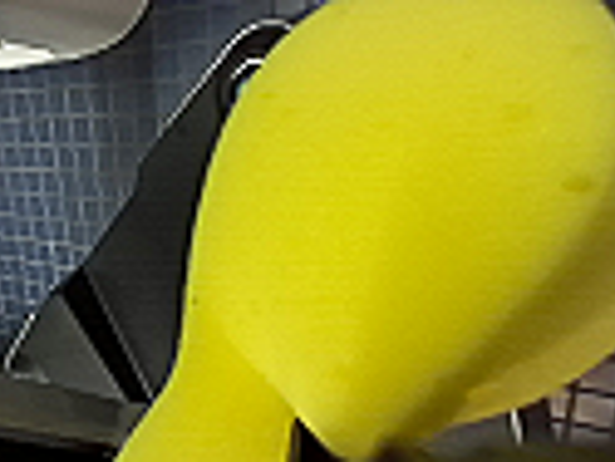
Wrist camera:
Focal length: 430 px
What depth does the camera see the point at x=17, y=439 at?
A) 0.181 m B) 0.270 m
B
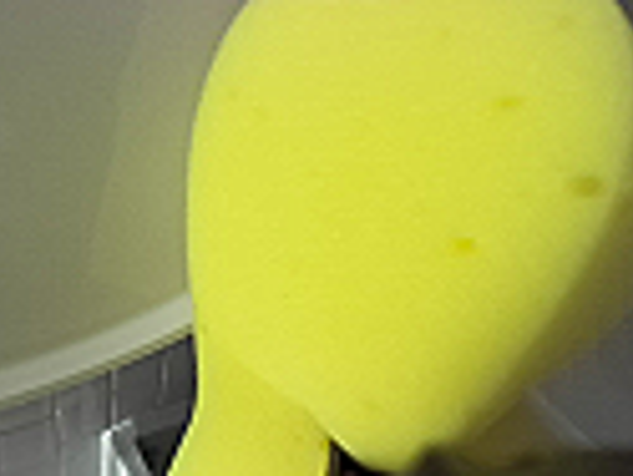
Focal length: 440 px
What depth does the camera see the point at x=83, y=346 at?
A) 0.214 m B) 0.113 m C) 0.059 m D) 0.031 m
A
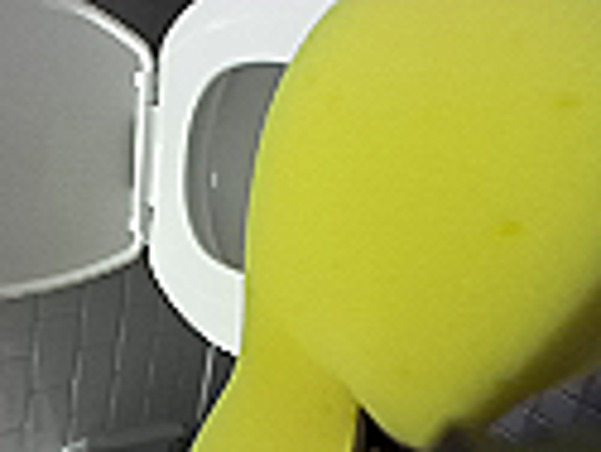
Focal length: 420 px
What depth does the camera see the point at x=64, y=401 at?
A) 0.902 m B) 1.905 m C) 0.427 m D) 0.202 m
A
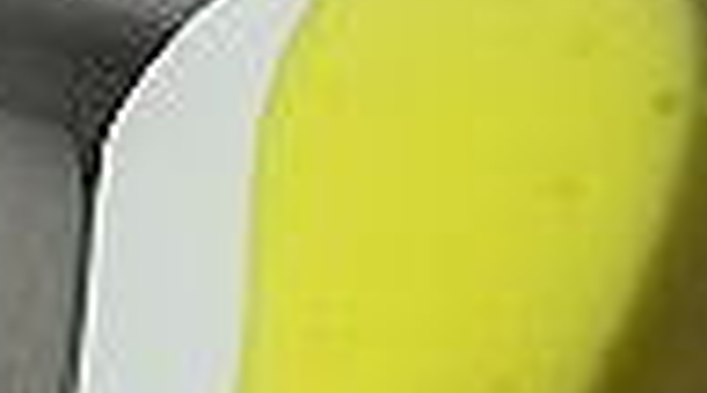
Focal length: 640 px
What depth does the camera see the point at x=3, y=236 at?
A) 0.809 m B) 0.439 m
B
